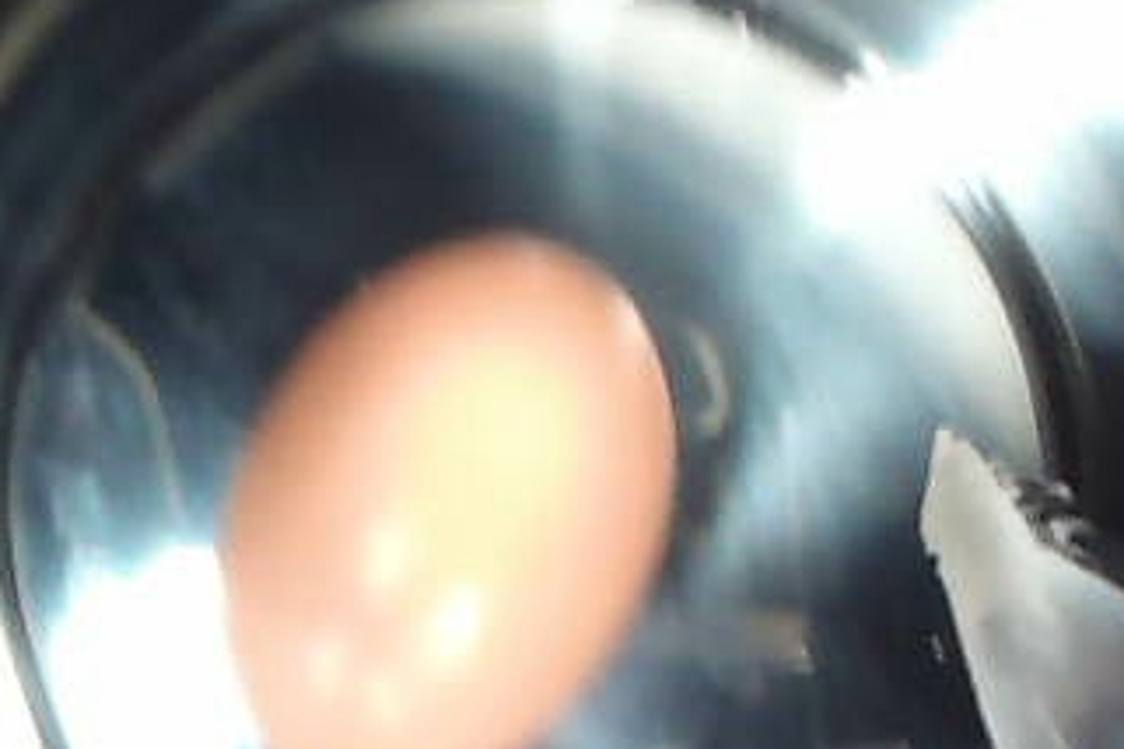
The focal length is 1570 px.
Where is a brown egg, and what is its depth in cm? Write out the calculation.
Pixel: (446, 512)
Edges: (255, 437), (636, 613)
Size in the image = √((636 - 255)² + (613 - 437)²) = 420 px
True size ≈ 4.1 cm
Depth = focal length · true size / size in the image = 1570 · 4.1 / 420 = 15.3 cm
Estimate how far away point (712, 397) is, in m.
0.200
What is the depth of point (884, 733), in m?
0.184
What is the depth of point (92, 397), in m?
0.196
